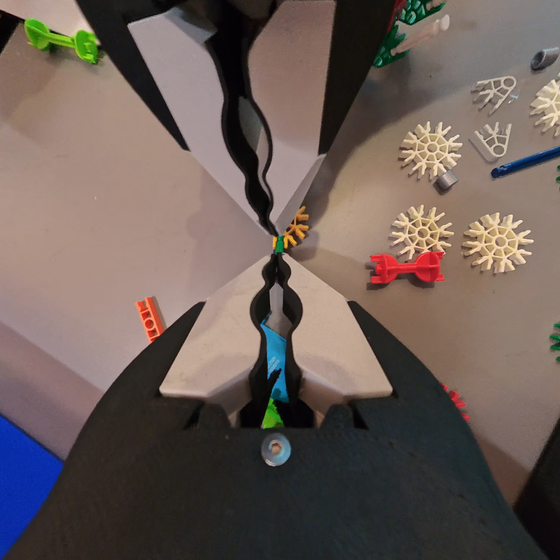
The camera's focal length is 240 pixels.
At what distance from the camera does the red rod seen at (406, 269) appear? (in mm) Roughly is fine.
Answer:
151
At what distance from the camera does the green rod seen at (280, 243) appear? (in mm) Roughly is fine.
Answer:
164
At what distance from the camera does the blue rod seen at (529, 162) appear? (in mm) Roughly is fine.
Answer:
157
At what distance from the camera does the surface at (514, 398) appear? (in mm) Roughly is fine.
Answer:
150
